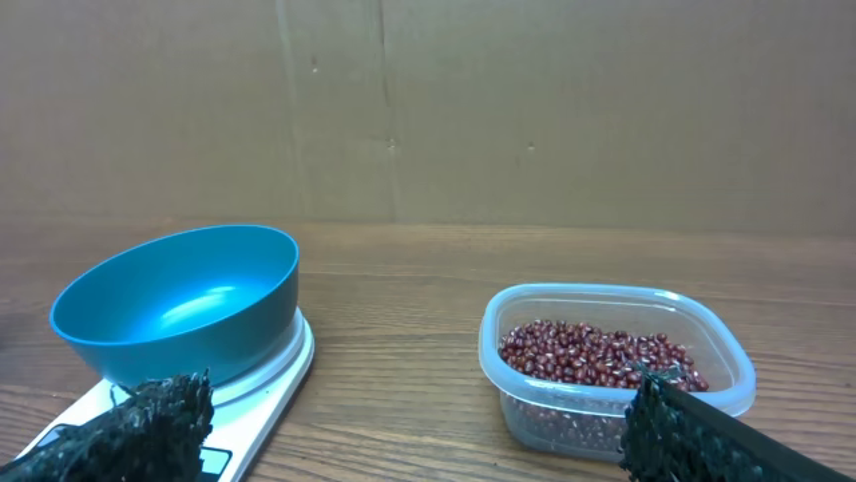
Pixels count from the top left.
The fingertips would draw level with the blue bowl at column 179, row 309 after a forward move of 0.249 m.
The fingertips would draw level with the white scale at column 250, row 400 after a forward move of 0.164 m.
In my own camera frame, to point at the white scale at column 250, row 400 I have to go down.
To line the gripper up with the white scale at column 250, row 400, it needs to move 0.127 m to the left.
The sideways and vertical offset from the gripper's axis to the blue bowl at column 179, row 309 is 0.219 m to the left and 0.145 m down.
